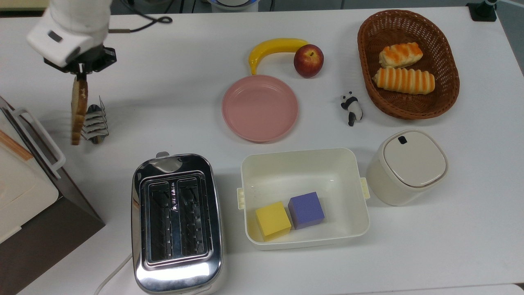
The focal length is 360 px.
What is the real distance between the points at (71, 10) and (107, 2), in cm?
5.1
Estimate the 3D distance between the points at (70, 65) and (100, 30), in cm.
18.5
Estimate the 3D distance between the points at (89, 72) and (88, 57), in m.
0.103
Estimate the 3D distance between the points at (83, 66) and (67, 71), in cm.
3.3
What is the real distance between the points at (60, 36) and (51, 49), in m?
0.025
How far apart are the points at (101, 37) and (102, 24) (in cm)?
3.6
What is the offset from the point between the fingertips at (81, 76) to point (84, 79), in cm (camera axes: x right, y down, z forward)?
1.0, 0.7, -0.7
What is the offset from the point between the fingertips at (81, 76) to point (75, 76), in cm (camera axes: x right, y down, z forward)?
-0.2, 0.3, -2.0
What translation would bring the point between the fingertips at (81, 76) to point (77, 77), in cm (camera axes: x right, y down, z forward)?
0.3, 0.6, -2.1
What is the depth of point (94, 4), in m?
0.519
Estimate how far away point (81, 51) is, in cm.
59.8
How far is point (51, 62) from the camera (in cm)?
68.0
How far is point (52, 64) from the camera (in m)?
0.686
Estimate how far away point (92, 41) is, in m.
0.595
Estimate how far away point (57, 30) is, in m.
0.565
